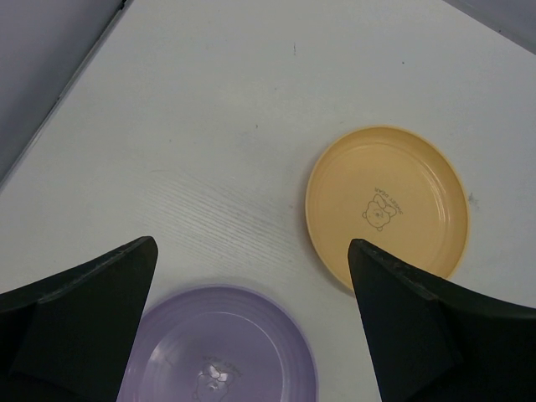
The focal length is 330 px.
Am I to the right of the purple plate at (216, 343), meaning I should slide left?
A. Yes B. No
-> A
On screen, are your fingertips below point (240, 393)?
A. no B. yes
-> A
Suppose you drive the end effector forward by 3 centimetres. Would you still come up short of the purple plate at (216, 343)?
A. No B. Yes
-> A
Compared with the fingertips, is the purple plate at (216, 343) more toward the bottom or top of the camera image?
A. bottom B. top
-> A
